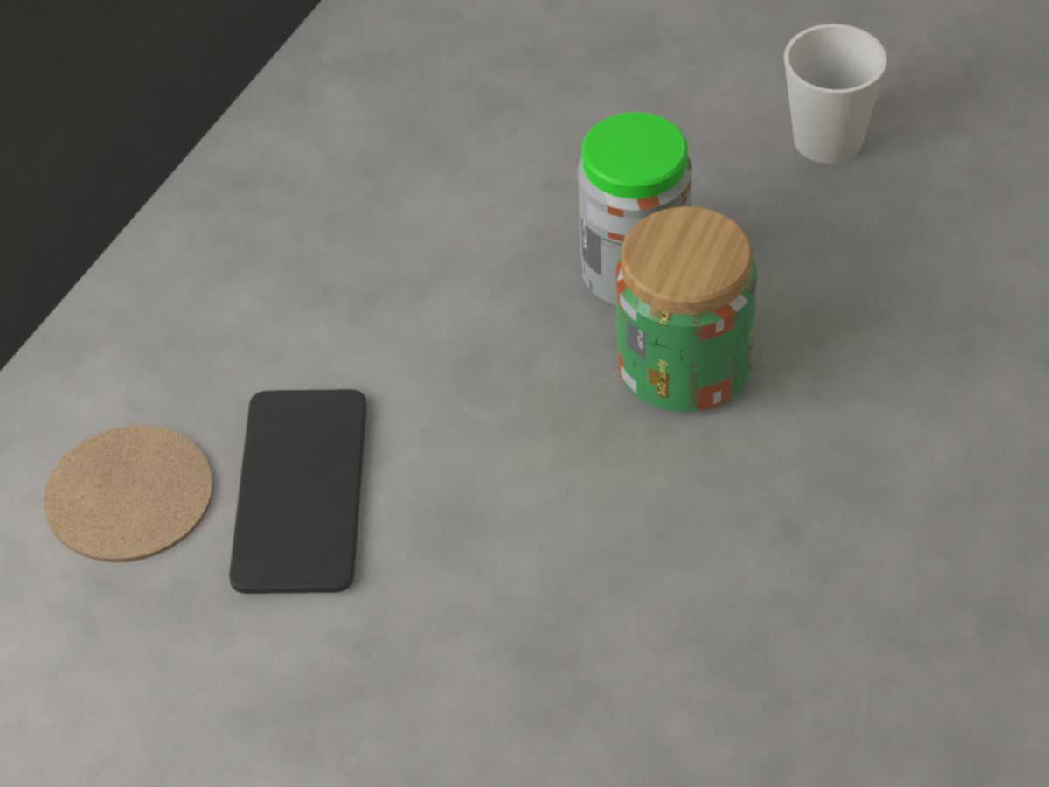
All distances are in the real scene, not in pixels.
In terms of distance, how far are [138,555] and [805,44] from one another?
0.57 meters

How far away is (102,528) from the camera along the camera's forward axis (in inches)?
56.13

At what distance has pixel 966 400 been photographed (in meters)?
1.47

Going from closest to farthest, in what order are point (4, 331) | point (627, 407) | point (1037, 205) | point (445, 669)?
point (445, 669), point (627, 407), point (1037, 205), point (4, 331)

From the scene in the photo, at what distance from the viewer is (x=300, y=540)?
140.9 cm

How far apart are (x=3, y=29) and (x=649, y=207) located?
1.500 ft

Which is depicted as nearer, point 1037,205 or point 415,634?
point 415,634

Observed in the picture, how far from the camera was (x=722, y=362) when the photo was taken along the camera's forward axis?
1436 mm

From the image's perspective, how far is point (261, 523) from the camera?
55.83 inches

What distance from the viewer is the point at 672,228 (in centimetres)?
142.8

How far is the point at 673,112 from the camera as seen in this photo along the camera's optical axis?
164.8 cm

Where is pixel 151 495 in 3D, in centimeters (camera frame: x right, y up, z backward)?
(-23.0, -6.3, -144.1)

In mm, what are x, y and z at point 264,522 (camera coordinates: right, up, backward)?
(-158, -78, -1419)

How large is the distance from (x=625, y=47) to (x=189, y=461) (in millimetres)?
470

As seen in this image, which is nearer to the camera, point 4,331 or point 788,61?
point 788,61

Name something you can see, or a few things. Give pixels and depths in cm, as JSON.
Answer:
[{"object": "phone", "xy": [299, 492], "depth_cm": 143.2}]

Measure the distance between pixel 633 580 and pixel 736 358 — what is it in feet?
0.52

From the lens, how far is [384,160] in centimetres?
162.8
